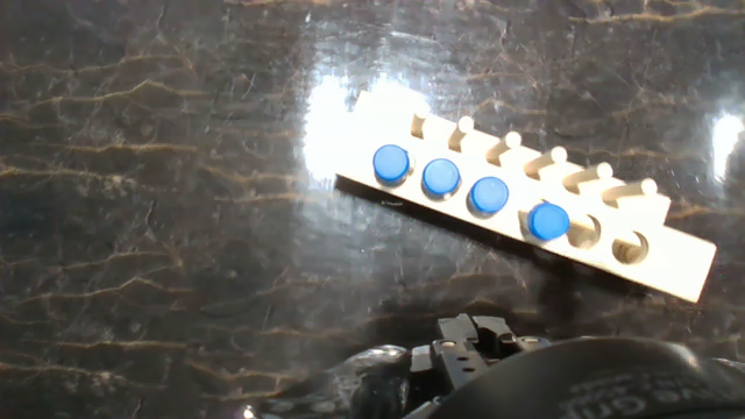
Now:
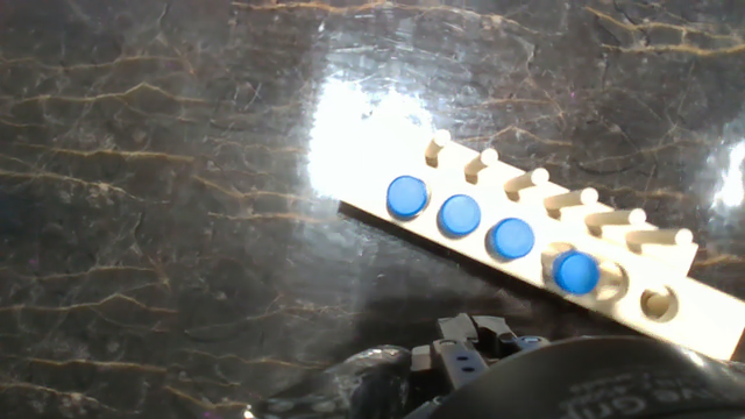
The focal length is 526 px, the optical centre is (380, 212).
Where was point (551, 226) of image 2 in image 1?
[528, 185]
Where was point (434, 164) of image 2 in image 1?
[420, 136]
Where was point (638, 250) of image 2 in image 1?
[615, 205]
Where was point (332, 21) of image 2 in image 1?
[317, 12]
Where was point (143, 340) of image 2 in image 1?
[163, 318]
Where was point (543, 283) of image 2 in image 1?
[522, 237]
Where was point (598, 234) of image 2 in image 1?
[576, 192]
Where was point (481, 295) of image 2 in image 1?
[471, 258]
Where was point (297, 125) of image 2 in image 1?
[291, 110]
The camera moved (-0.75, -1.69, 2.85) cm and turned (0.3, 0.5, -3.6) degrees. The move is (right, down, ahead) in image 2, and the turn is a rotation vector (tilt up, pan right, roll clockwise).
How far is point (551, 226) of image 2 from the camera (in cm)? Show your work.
Match in image 1: (528, 185)
Lens distortion: small
Corrected for the turn = (528, 185) rotated by (-0.3, -0.5, 3.6) degrees = (524, 197)
Parallax in y = 197 - 226 = -29 px
Pixels from centre = 197 - 212 = -15 px
Depth = (focal length * move down - pixels from centre * move ahead) / parallax = (526 * (-1.69) - (-15) * 2.85) / (-29) = (-888.94 - (-42.75)) / (-29) = -846.19 / (-29) = 29.2 cm
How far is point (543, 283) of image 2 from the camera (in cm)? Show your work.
Match in image 1: (522, 237)
Lens distortion: small
Corrected for the turn = (522, 237) rotated by (-0.3, -0.5, 3.6) degrees = (515, 248)
Parallax in y = 248 - 283 = -35 px
Pixels from centre = 248 - 212 = 36 px
Depth = (focal length * move down - pixels from centre * move ahead) / parallax = (526 * (-1.69) - 36 * 2.85) / (-35) = (-888.94 - 102.6) / (-35) = -991.54 / (-35) = 28.3 cm
